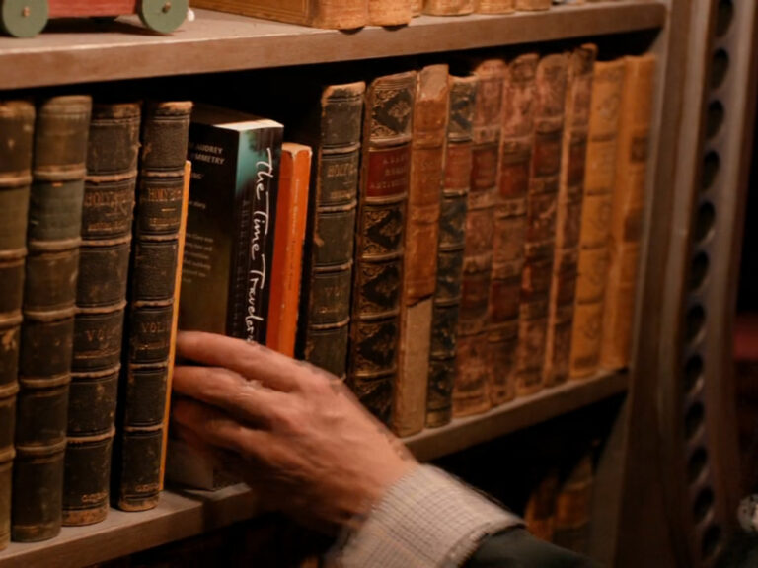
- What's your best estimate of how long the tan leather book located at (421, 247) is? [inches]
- approximately 8.7 inches
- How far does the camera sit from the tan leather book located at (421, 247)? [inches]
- approximately 46.2 inches
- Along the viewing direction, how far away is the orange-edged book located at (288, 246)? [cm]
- approximately 109.3 centimetres
